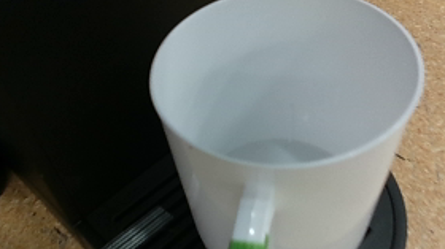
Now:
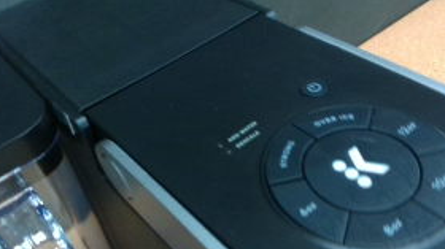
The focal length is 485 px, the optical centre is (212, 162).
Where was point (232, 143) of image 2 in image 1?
out of view
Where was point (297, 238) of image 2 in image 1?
out of view
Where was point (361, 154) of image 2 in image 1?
out of view
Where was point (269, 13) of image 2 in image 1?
out of view
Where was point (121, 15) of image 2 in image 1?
out of view
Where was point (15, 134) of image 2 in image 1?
out of view
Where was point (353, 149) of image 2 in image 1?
out of view
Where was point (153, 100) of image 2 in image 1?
out of view
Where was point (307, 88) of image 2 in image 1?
out of view
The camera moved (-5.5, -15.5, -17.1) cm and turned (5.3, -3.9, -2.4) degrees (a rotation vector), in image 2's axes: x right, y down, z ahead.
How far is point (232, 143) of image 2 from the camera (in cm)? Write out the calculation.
Match in image 1: out of view, so can't triangulate
Estimated depth ≈ 18.9 cm
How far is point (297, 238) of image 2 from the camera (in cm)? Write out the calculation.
Match in image 1: out of view, so can't triangulate
Estimated depth ≈ 15.5 cm
